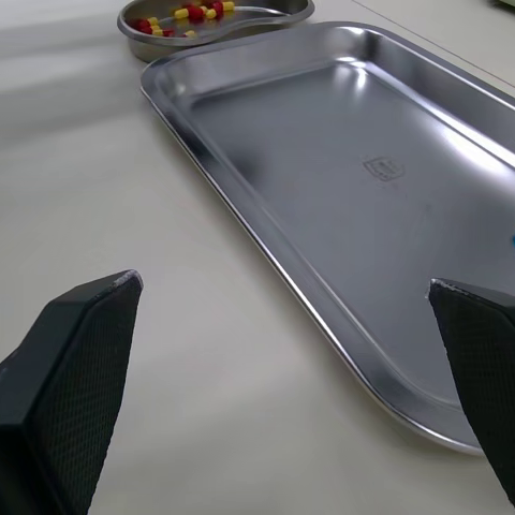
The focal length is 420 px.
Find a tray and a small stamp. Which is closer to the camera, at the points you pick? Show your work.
Tray: at (265, 119), depth ≈ 28.9 cm
Small stamp: at (383, 167), depth ≈ 25.6 cm
Depths: 25.6 < 28.9
Closer: small stamp
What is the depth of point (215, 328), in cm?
18.3
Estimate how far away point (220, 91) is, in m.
0.312
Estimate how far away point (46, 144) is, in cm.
27.2
